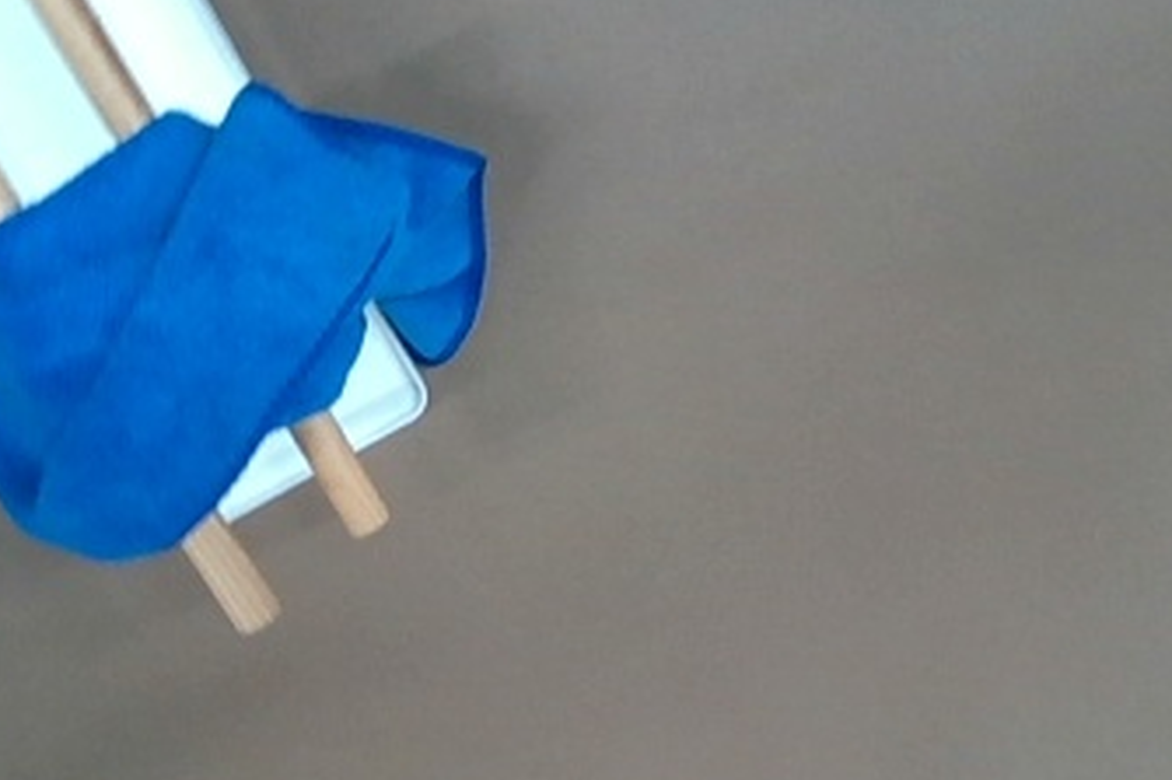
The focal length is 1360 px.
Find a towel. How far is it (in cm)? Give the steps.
Position in the image: (166, 313)
Edges: (119, 146), (299, 417)
Apparent size = √((299 − 119)² + (417 − 146)²) = 325 px
Physical size ≈ 9.2 cm
Distance from the camera = focal length × physical size / apparent size = 1360 × 9.2 / 325 = 38.5 cm
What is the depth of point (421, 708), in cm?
57.1
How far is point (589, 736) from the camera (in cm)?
58.8
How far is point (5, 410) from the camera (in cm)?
39.7
